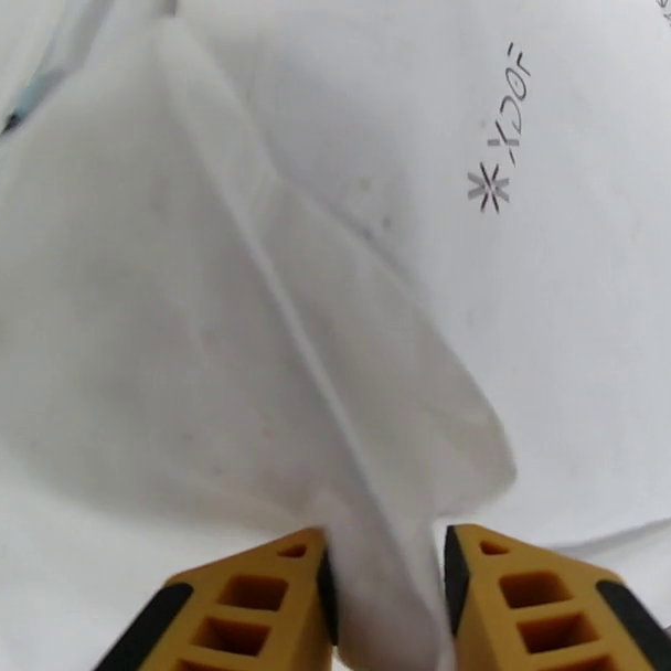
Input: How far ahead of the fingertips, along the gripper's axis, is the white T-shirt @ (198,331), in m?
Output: About 0.04 m along the axis.
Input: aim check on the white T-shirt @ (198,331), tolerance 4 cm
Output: nope
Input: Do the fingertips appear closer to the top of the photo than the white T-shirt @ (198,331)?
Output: Nope.
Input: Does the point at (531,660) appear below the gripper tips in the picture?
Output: Yep.
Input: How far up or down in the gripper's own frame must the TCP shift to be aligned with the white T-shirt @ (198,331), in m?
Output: You'd move 0.03 m up.
